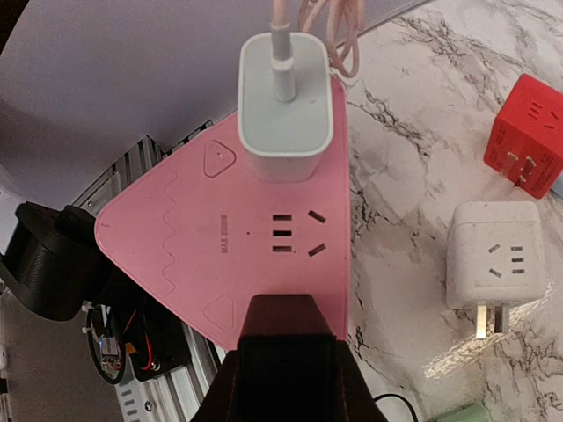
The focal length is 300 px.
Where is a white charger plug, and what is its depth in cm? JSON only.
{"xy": [284, 105], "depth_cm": 8.3}
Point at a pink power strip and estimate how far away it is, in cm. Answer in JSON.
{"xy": [176, 255], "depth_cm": 12.1}
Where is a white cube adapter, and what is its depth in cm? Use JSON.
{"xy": [493, 255], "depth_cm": 13.4}
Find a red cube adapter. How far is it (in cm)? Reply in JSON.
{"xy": [526, 141], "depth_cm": 14.9}
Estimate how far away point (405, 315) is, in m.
0.19
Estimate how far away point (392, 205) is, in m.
0.23
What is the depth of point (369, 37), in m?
0.32
